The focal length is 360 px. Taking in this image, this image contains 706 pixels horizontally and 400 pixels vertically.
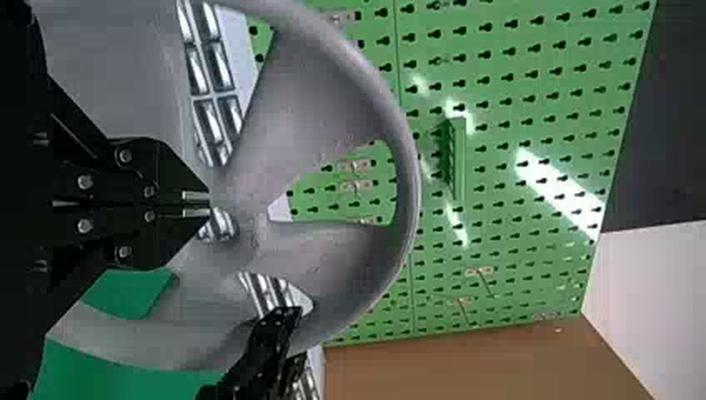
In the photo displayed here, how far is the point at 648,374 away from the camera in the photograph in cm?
133.2

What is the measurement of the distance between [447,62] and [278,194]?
1.989ft

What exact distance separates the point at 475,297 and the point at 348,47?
0.965m

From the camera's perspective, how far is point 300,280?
0.295 m

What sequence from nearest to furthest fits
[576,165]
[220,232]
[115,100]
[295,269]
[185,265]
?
[115,100] < [185,265] < [295,269] < [220,232] < [576,165]

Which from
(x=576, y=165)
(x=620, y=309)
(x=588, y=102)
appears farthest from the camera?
(x=620, y=309)

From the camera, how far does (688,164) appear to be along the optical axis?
0.917 m

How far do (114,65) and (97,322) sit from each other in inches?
8.53

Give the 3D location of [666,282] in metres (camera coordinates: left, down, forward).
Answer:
(-0.998, 0.253, 1.127)

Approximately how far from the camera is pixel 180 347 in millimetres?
307

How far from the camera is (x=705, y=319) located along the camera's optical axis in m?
1.207

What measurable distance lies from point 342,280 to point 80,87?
0.712 ft

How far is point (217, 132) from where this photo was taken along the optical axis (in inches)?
24.16

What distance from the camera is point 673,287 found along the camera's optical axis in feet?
3.732

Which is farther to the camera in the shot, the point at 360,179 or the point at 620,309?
the point at 620,309

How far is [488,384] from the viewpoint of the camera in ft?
3.174

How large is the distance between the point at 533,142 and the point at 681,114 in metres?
0.394

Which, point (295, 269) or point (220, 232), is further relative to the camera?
point (220, 232)

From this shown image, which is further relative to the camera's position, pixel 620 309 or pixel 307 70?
pixel 620 309

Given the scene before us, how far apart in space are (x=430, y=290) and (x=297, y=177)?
2.768 ft

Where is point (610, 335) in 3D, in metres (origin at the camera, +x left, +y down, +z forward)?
(-0.894, 0.460, 1.230)

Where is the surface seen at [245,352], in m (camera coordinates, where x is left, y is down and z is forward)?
(0.083, 0.117, 0.280)

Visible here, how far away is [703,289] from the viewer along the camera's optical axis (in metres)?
1.144
